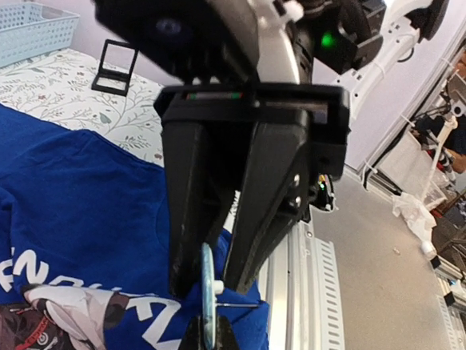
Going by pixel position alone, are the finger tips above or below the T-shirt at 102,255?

Below

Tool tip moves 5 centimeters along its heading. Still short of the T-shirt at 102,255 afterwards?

Yes

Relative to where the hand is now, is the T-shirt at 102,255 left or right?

Left

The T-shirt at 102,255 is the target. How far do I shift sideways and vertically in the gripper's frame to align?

Left 9.8 centimeters and down 7.0 centimeters

